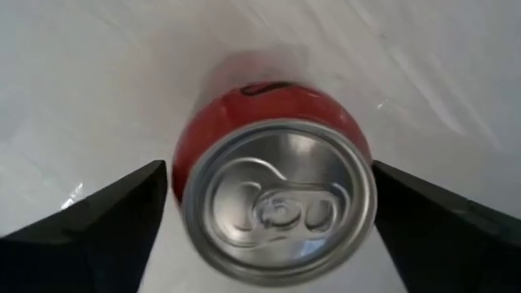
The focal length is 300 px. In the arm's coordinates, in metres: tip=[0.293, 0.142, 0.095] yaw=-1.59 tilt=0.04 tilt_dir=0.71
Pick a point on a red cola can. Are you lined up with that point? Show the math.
Red cola can: at (275, 193)
Spot straight below the gripper: (270, 175)
Error right in the picture ~ 0.001 m
Error up in the picture ~ 0.004 m
Picture right, in the arm's axes = (cos(yaw), sin(yaw)) = (cos(-1.59), sin(-1.59)) = (-0.019, -1.000)
Picture up, in the arm's axes = (-sin(yaw), cos(yaw)) = (1.000, -0.019)
Move = error right * picture right + error up * picture up = 0.001 * (-0.019, -1.000) + 0.004 * (1.000, -0.019) = (0.004, -0.001) m
Goal = tip + move = (0.293, 0.142) + (0.004, -0.001) = (0.297, 0.141) m
Distance to move = sqrt(0.004**2 + (-0.001)**2) = 0.004 m
Lined up (within 0.02 m)? 0.004 < 0.02, so yes
